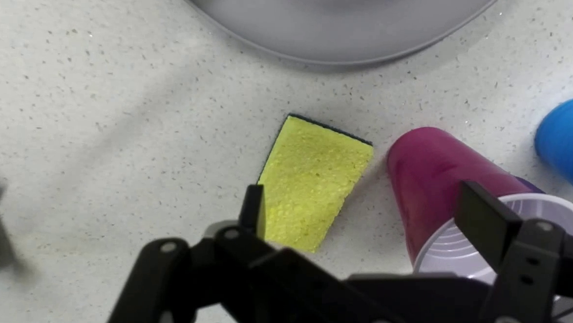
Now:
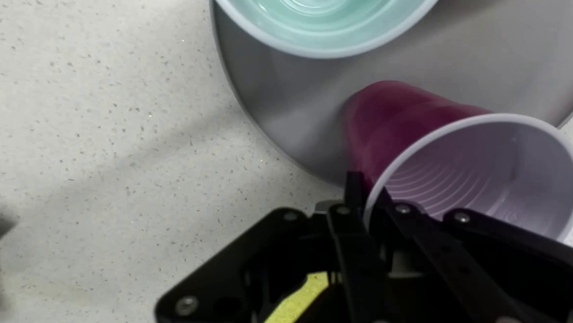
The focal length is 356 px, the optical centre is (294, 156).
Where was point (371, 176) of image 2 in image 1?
on the gripper
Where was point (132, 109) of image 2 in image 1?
[69, 33]
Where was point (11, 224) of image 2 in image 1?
[2, 188]
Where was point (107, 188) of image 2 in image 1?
[78, 128]
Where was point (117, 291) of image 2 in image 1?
[127, 233]
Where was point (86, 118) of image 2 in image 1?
[27, 55]
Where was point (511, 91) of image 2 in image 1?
out of view
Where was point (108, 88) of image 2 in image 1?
[36, 14]
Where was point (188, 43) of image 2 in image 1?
out of view
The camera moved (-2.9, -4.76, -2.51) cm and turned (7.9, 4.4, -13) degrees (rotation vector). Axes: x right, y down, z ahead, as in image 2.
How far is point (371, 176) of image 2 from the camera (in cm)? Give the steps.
Same point in image 1: it moves with the camera, so can't triangulate
Depth ≈ 14.6 cm
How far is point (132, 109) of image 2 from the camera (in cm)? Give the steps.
Same point in image 1: (69, 33)
Lens distortion: small
Corrected for the turn = (69, 33) rotated by (-7.9, -4.4, 13) degrees = (70, 31)
Shift in y = 31 - 109 = -78 px
Pixels from centre = 31 - 156 = -125 px
Depth = (focal length · move down - pixels from centre · move ahead) / shift = (356 · (-4.76) - (-125) · (-2.51)) / (-78) = (-1694.56 - 313.75) / (-78) = -2008.31 / (-78) = 25.7 cm
